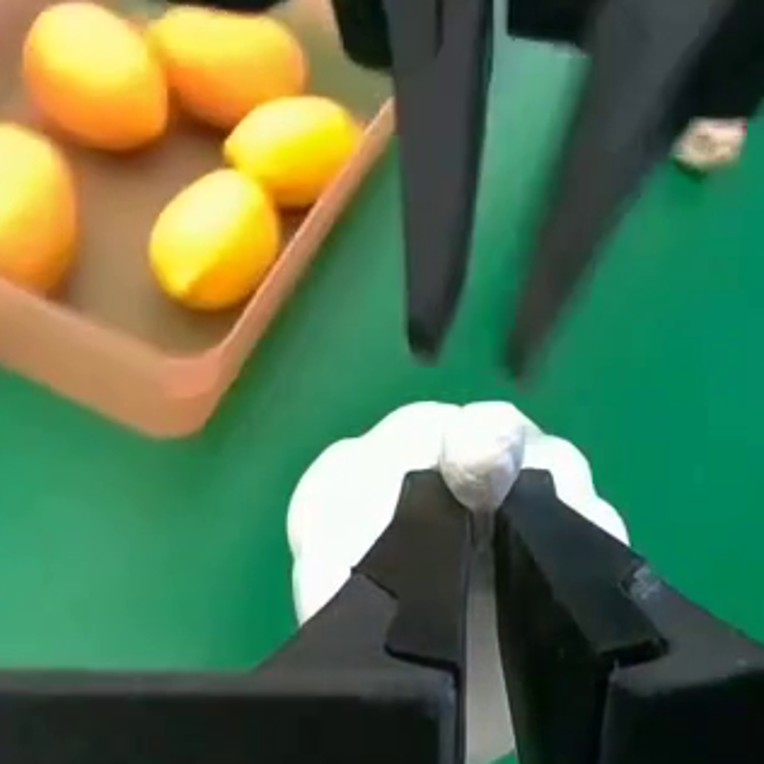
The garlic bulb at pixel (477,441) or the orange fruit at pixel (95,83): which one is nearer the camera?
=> The garlic bulb
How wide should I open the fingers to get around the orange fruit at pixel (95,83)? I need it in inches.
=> 2.4 inches
